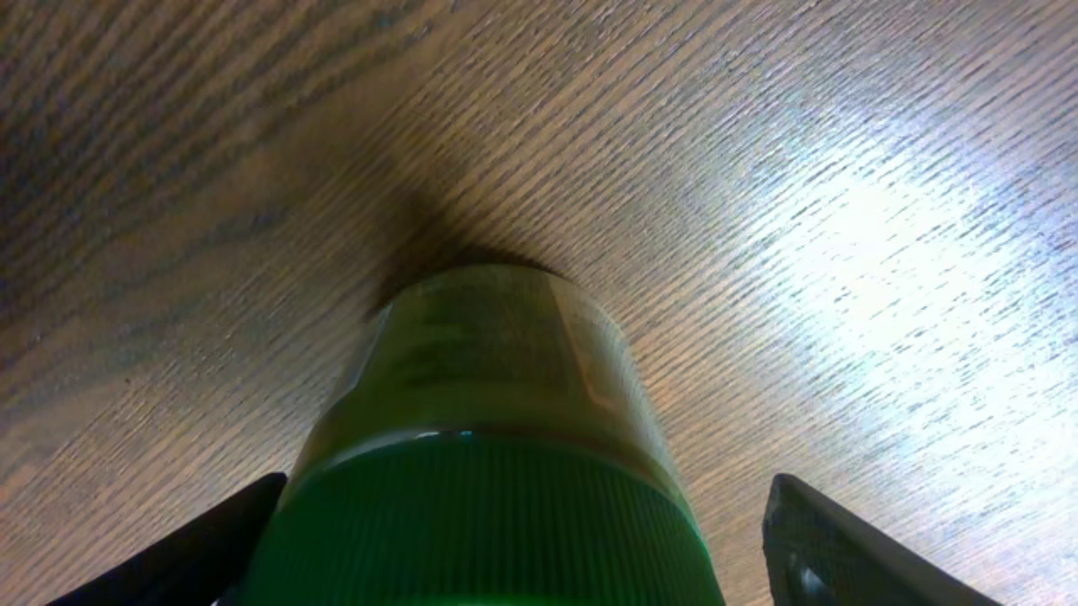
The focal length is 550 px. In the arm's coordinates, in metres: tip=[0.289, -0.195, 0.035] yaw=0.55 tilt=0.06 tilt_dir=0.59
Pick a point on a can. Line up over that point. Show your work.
Can: pixel (484, 490)
Where the gripper would land: (524, 366)
Offset right in the picture ≈ -0.006 m
Offset up in the picture ≈ 0.026 m (measured in the arm's xy plane; from this camera angle, the point appears below the landing spot)
Picture right, in the arm's axes = (cos(yaw), sin(yaw)) = (cos(0.55), sin(0.55)) = (0.853, 0.523)
Picture up, in the arm's axes = (-sin(yaw), cos(yaw)) = (-0.523, 0.853)
Move = offset right · picture right + offset up · picture up = -0.006 · (0.853, 0.523) + 0.026 · (-0.523, 0.853) = (-0.019, 0.019) m
New position = tip + move = (0.289, -0.195) + (-0.019, 0.019) = (0.270, -0.176) m
Distance to move = √((-0.019)² + 0.019²) = 0.027 m
Lined up before the move (within 0.02 m)? 0.027 ≥ 0.02, so no
